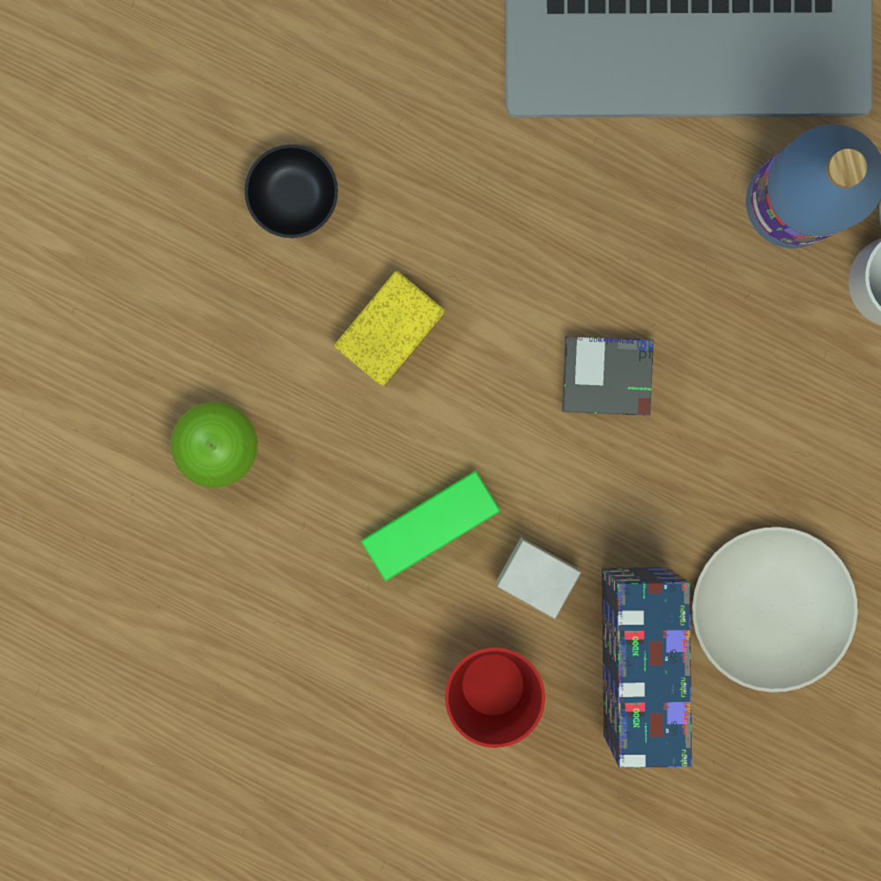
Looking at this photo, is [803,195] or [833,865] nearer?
[803,195]

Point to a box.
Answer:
(537, 578)

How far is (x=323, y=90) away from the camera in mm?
2272

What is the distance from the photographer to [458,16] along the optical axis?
227.1cm

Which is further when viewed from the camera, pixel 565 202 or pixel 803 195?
pixel 565 202

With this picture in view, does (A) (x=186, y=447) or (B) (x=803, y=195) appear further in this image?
(A) (x=186, y=447)

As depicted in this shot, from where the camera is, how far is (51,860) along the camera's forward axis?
228.1 centimetres

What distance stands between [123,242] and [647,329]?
0.493m

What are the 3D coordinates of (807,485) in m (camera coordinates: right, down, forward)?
(0.341, 0.042, 2.275)

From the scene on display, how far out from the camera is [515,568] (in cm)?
221.3

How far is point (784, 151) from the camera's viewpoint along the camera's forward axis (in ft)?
6.758

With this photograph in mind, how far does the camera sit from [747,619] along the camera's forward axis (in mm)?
2273

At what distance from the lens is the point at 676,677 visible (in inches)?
81.58

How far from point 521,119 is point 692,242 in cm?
19.5

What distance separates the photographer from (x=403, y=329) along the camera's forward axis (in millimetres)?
2239

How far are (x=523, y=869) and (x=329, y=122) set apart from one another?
0.718 meters

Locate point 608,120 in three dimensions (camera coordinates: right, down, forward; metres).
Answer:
(0.156, -0.297, 2.272)

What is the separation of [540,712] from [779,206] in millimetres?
491

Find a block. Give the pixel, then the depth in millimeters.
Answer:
(430, 525), 2251 millimeters
